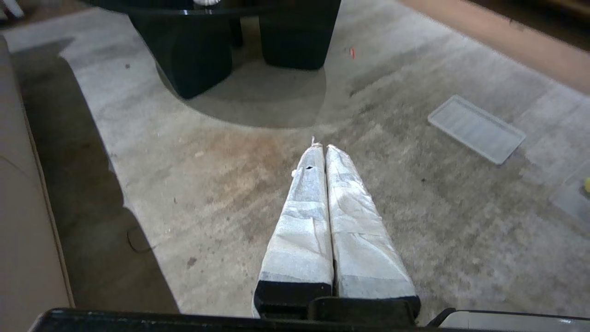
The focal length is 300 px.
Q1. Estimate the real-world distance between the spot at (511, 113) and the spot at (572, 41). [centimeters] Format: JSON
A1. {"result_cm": 68.4}

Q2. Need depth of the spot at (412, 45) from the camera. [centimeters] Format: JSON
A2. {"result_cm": 131.3}

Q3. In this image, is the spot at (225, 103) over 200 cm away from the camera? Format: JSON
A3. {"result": false}

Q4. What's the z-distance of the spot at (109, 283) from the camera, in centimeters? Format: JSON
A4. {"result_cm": 71.3}

